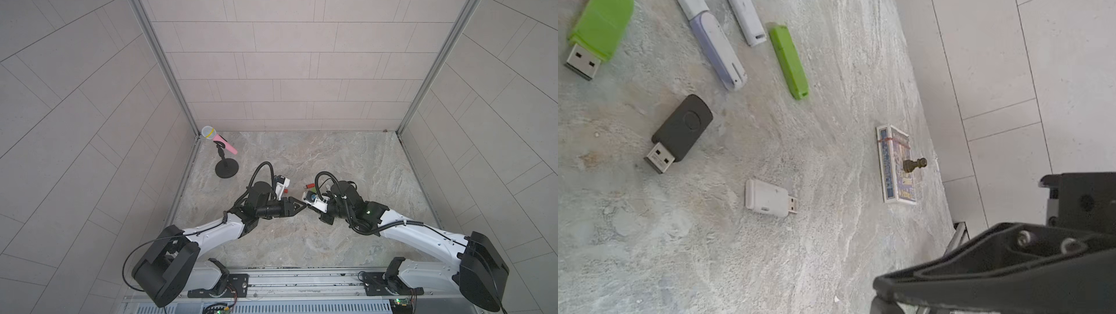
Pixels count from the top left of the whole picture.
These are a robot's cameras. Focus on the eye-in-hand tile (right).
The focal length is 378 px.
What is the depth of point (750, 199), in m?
0.25
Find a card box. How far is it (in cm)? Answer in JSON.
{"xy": [895, 164], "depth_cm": 43.0}
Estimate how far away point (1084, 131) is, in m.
0.59
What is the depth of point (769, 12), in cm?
30.8
